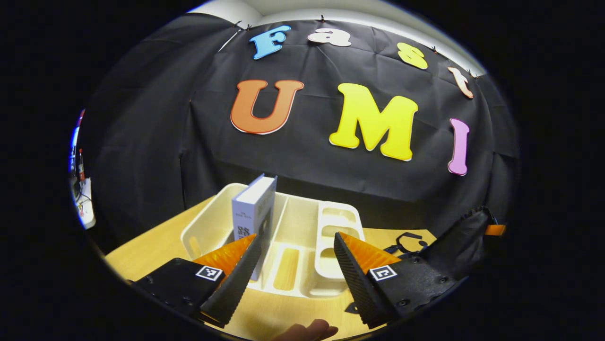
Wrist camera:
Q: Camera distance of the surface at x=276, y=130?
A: 544 millimetres
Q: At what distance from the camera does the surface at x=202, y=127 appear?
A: 558 millimetres
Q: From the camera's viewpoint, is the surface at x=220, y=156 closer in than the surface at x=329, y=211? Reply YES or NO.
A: NO
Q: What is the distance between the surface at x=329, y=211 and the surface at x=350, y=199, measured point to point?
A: 234 millimetres
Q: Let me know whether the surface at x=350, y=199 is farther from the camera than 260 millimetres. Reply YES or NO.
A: YES
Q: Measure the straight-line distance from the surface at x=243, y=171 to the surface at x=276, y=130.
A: 230 millimetres
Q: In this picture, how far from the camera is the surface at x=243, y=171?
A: 577 millimetres
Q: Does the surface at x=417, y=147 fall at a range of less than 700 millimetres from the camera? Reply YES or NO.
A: YES
